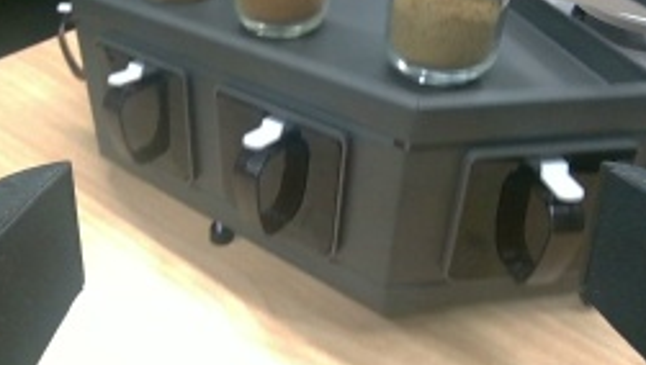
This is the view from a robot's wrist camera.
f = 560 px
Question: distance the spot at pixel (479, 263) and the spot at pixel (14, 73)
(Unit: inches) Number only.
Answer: 21.5

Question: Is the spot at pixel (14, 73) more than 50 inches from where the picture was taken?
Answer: nope

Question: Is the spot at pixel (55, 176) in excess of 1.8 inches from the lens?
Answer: yep

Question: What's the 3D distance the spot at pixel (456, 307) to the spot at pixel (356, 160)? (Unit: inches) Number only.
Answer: 5.5

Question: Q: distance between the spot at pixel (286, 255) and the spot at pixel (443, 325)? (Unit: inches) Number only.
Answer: 4.3

